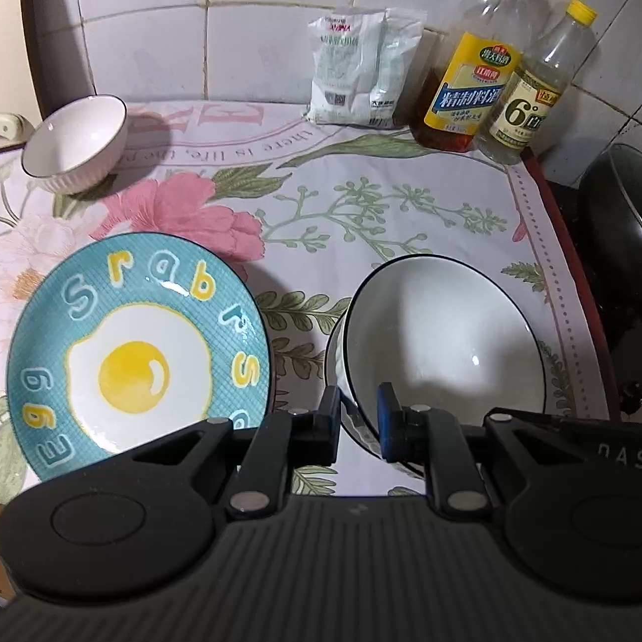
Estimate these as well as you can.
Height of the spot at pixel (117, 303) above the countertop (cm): 2.4
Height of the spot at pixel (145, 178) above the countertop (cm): 0.0
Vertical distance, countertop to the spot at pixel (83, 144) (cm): 2.0
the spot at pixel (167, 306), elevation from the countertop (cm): 2.3
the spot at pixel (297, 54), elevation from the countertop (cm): 6.5
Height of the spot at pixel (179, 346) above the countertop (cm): 2.3
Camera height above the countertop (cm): 27.0
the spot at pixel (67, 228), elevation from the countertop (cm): 0.0
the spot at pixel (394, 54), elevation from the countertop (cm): 9.9
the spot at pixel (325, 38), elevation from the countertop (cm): 10.8
